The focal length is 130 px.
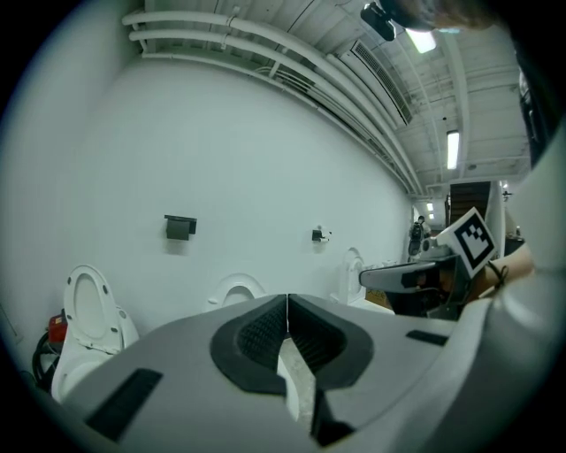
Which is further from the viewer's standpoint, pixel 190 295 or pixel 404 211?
pixel 404 211

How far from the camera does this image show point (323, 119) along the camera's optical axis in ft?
4.475

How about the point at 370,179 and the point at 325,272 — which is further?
the point at 370,179

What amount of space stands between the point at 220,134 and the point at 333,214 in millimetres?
1277

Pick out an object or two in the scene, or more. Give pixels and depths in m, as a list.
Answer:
- raised seat [236,289]: 0.639 m

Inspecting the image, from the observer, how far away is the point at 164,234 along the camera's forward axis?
0.673m

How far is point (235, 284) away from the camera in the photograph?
25.34 inches

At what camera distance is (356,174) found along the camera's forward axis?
1642 mm

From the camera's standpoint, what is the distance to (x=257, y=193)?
0.979 metres

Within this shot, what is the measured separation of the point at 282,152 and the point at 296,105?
0.708m

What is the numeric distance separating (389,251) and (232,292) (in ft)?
9.474

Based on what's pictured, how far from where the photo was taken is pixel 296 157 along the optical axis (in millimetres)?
1154

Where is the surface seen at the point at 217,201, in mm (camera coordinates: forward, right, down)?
(840, -447, -169)

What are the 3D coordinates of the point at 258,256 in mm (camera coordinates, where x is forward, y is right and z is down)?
(977, -191, 225)

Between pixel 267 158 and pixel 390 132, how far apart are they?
183.6cm

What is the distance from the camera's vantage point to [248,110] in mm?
925

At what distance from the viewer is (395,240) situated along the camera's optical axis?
8.007 feet

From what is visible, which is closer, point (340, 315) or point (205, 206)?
point (340, 315)
